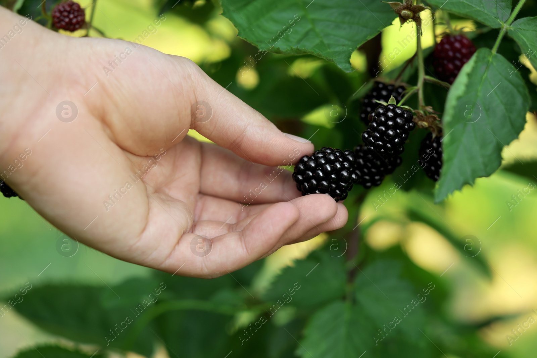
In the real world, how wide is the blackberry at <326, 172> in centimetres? 2.2 centimeters or so.
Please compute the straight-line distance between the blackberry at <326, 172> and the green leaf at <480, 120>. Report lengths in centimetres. Looks like 6.1 centimeters.
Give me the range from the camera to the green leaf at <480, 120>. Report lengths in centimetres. It's 16.0 centimeters away.
